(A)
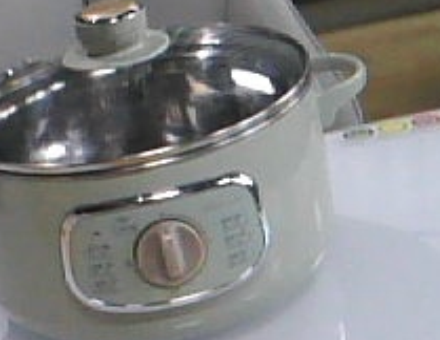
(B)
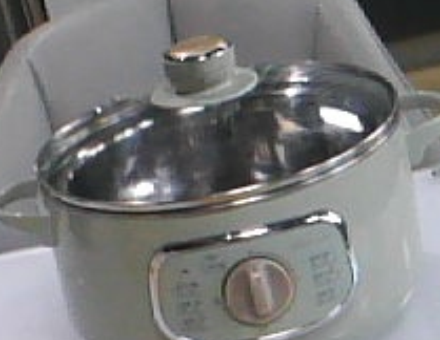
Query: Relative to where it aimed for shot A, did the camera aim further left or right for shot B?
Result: Left.
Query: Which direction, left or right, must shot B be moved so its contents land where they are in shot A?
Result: Left.
